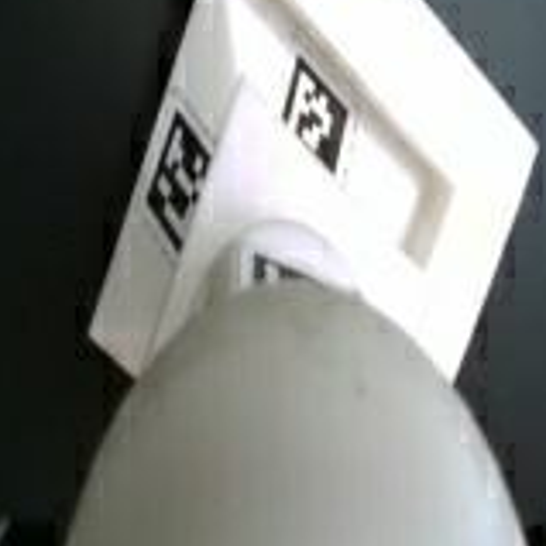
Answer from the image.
* **real distance the surface at (94, 400) to the surface at (166, 183) (mm):** 56
* **real distance the surface at (73, 149) to the surface at (218, 197) (mm):** 77
* **real distance the surface at (66, 255) to the surface at (369, 279) (mm):** 107
